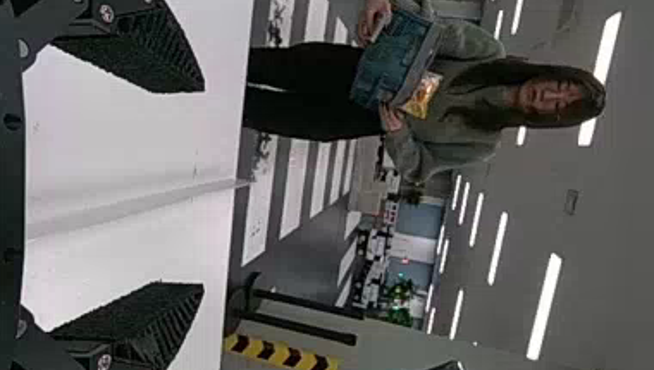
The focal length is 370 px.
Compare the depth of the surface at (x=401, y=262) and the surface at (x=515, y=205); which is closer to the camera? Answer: The surface at (x=515, y=205)
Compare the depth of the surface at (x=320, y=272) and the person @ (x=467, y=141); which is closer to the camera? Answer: The person @ (x=467, y=141)
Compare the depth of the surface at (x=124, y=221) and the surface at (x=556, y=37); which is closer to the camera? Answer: The surface at (x=124, y=221)
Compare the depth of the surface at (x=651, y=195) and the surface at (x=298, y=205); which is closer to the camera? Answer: The surface at (x=651, y=195)
